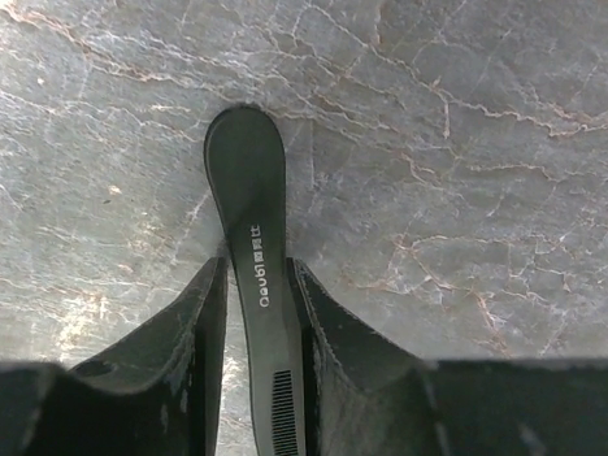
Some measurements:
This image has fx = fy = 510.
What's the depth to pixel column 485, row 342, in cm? Roughly 18.7 centimeters.
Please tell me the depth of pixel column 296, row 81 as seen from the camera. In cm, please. I'd estimate 12.8 centimeters.
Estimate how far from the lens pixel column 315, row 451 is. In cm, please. Roughly 10.1 centimeters from the viewpoint.
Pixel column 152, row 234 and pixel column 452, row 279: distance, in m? Just about 0.096 meters.
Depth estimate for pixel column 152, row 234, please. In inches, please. Depth: 5.7 inches.
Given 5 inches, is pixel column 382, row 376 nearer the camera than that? Yep
